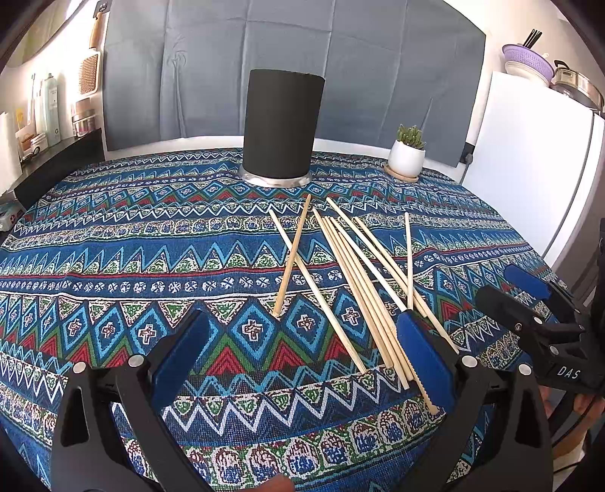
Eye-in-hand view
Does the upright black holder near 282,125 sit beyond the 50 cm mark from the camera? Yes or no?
No.
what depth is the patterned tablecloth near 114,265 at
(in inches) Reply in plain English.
Relative to the camera, the patterned tablecloth near 114,265 sits at a depth of 6.4 in.
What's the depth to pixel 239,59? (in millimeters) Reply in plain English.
The range from the camera to pixel 239,59 is 401 mm.
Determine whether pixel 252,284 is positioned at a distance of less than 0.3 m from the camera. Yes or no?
Yes.
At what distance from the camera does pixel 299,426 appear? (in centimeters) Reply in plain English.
From where the picture was taken, pixel 299,426 is about 10.0 cm away.
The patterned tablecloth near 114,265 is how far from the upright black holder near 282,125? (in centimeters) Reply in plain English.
Between the upright black holder near 282,125 and the patterned tablecloth near 114,265, the distance is 25.0 cm.
